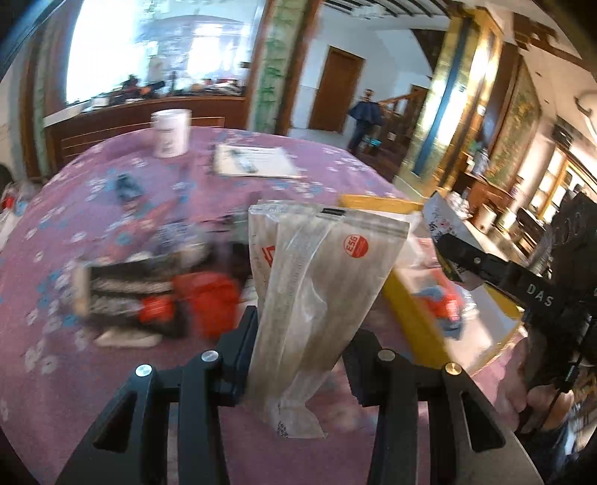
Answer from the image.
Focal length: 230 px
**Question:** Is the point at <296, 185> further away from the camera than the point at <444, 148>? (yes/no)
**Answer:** No

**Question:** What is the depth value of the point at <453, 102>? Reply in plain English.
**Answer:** I'd say 1372 mm.

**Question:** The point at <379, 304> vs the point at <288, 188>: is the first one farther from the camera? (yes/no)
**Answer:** No

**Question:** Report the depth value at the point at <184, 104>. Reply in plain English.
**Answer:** It's roughly 864 mm from the lens.

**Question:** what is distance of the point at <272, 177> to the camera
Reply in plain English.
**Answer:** Maybe 447 mm.

